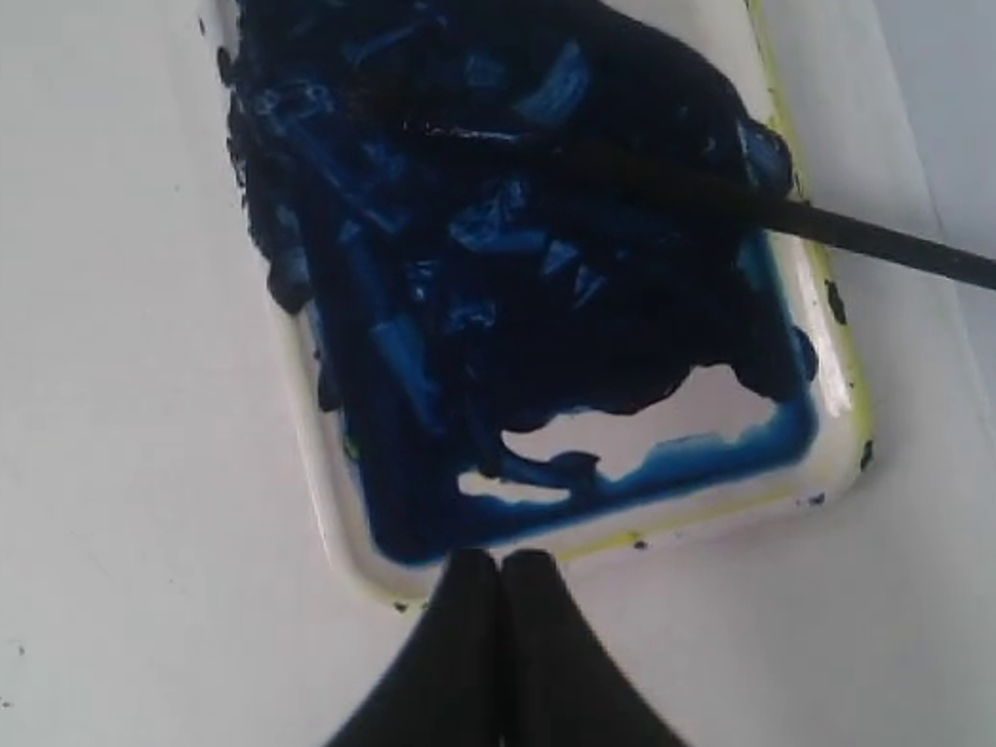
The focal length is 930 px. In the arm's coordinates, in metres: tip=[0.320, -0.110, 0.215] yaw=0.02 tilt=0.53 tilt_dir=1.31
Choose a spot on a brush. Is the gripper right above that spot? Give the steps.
Brush: at (909, 248)
Spot straight below the gripper: (397, 550)
Error right in the image: about 0.177 m
Error up in the image: about 0.105 m
Image right, in the arm's axes = (cos(yaw), sin(yaw)) = (cos(0.02), sin(0.02)) = (1.000, 0.020)
Image up, in the arm's axes = (-sin(yaw), cos(yaw)) = (-0.020, 1.000)
Move = error right * image right + error up * image up = 0.177 * (1.000, 0.020) + 0.105 * (-0.020, 1.000) = (0.175, 0.109) m
Goal = tip + move = (0.320, -0.110) + (0.175, 0.109) = (0.495, -0.001) m
Length of the move = sqrt(0.175^2 + 0.109^2) = 0.206 m
Lined up (within 0.02 m)? 0.206 >= 0.02, so no
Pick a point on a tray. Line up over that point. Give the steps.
Tray: at (322, 507)
Spot straight below the gripper: (397, 550)
Error right in the image: about -0.025 m
Error up in the image: about 0.014 m
Image right, in the arm's axes = (cos(yaw), sin(yaw)) = (cos(0.02), sin(0.02)) = (1.000, 0.020)
Image up, in the arm's axes = (-sin(yaw), cos(yaw)) = (-0.020, 1.000)
Move = error right * image right + error up * image up = -0.025 * (1.000, 0.020) + 0.014 * (-0.020, 1.000) = (-0.025, 0.013) m
Goal = tip + move = (0.320, -0.110) + (-0.025, 0.013) = (0.295, -0.097) m
Length of the move = sqrt((-0.025)^2 + 0.013^2) = 0.028 m
Already lined up (within 0.02 m)? 0.028 >= 0.02, so no
